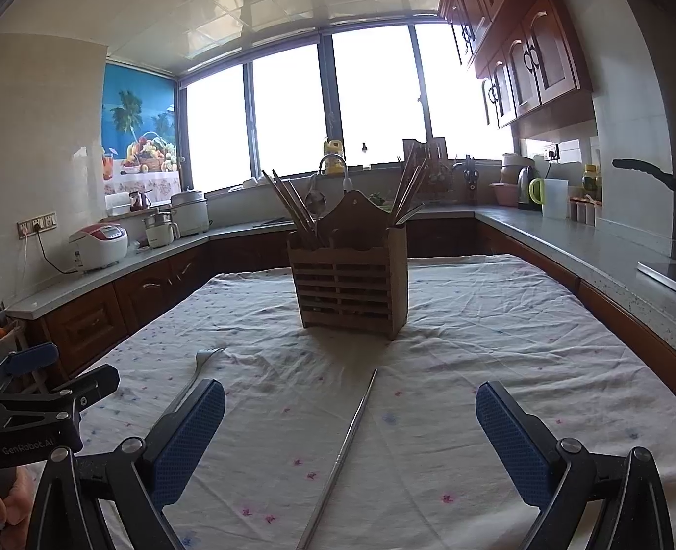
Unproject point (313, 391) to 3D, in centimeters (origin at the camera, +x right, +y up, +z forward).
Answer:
(-2.5, -11.6, 28.7)

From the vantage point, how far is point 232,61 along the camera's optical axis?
196.1 cm

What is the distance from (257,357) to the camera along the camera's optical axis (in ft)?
1.18

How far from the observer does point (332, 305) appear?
15.88 inches

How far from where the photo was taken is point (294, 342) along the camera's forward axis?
393 mm

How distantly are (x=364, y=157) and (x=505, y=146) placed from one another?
1.02 metres

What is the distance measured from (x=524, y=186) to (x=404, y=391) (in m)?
1.43

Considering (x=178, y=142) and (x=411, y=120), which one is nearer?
(x=411, y=120)

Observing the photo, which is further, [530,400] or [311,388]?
[311,388]

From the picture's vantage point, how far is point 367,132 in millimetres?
1977

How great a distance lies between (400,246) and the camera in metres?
0.37

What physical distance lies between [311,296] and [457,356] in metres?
0.21

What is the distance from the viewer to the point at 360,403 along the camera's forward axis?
0.846 ft

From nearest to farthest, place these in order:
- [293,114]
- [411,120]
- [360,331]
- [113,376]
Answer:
[113,376], [360,331], [411,120], [293,114]

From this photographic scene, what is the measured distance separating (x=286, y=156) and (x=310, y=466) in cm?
227.4

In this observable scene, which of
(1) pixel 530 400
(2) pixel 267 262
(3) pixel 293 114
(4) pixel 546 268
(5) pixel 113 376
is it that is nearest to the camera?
(5) pixel 113 376

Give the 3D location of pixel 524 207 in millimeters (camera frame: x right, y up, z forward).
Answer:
(931, 355, 1285)

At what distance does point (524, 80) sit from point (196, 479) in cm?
158.8

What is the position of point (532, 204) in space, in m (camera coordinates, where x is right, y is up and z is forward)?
(0.957, 0.364, 1.251)

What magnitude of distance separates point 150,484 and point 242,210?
2263 millimetres

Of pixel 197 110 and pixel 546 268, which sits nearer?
pixel 546 268

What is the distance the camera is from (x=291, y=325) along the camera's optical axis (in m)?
0.45

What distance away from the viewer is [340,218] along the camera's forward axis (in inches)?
16.93
